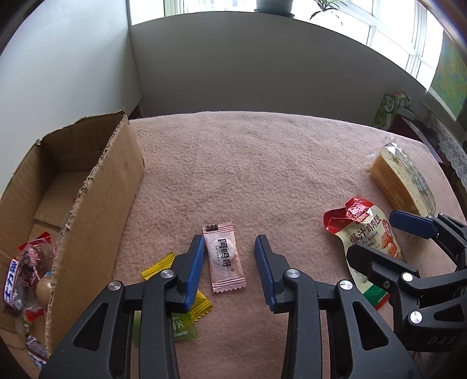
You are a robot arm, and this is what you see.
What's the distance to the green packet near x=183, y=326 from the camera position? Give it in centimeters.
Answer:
8.2 cm.
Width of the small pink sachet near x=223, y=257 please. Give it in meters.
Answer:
0.020 m.
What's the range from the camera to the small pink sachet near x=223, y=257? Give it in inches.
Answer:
4.6 in.
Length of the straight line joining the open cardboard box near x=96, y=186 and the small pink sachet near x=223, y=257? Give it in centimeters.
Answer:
9.3 cm.
